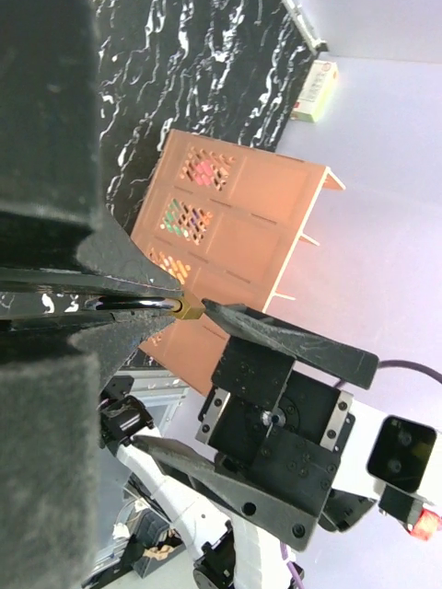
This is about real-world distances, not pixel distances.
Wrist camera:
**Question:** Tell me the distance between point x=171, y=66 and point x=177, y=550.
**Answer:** 314.9 centimeters

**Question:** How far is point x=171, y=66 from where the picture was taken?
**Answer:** 58.3 centimeters

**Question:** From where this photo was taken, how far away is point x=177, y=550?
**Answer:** 281.8 centimeters

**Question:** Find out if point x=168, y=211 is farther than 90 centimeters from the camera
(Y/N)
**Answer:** N

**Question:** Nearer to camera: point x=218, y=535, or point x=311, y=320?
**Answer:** point x=218, y=535

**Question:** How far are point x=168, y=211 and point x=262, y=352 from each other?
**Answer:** 39.0 centimeters

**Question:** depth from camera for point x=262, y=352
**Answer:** 27.3 centimeters

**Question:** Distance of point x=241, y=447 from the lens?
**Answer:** 26.5 centimeters

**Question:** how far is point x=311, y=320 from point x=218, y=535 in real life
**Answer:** 42.4 centimeters

